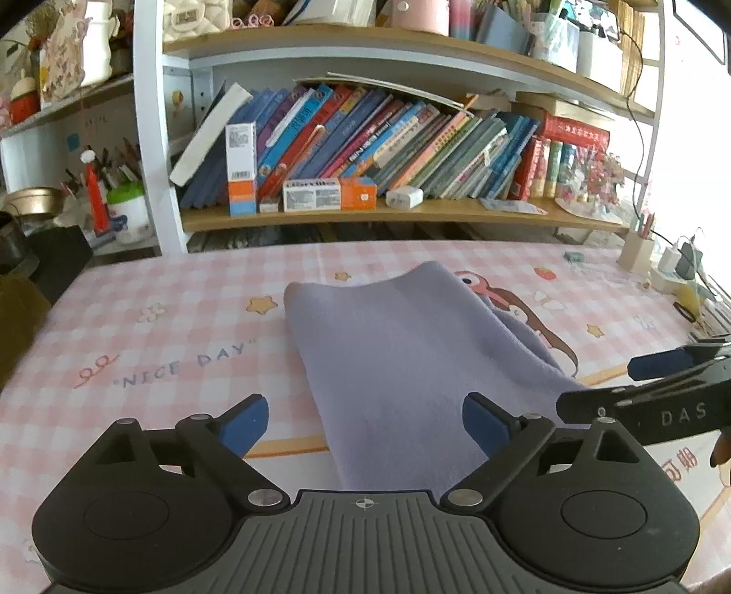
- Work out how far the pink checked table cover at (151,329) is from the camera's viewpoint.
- 33.0 centimetres
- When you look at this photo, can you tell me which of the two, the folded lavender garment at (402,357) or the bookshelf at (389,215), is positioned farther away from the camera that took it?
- the bookshelf
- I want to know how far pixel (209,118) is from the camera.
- 37.9 centimetres
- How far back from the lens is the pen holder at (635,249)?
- 49.2 centimetres
